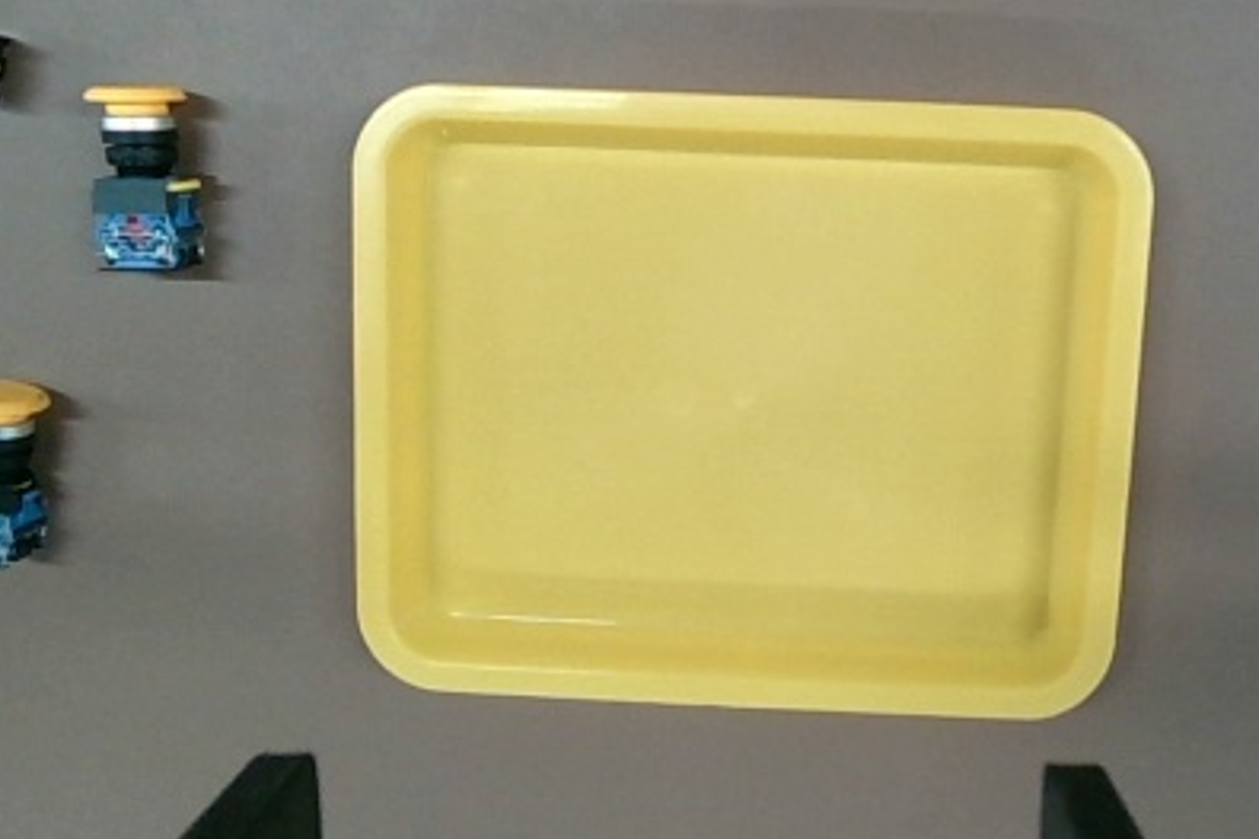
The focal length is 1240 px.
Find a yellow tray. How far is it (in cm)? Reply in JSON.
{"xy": [750, 387], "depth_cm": 55.3}
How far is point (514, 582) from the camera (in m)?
0.571
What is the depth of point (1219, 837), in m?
0.578
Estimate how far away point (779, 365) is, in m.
0.551
